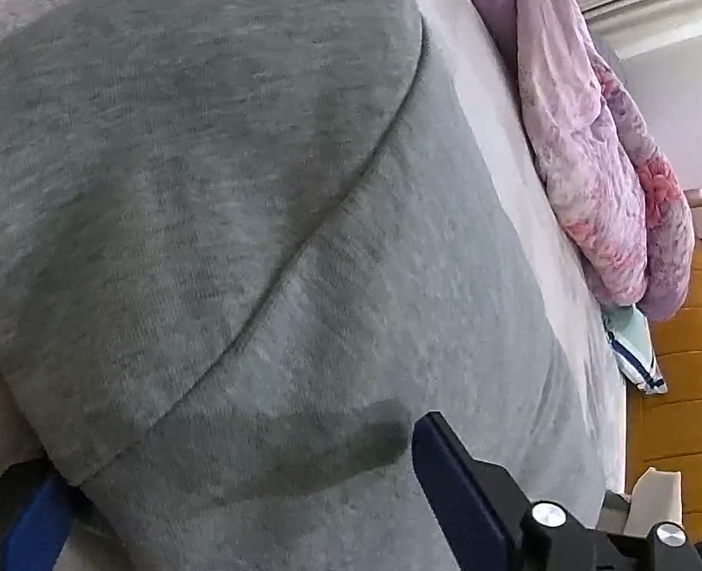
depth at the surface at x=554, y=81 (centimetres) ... 71.1
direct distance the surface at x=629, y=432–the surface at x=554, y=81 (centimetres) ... 112.7
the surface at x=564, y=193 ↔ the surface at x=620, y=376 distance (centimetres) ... 75.4
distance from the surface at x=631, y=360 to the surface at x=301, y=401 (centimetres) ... 141.3
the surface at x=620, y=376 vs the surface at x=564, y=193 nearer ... surface at x=564, y=193
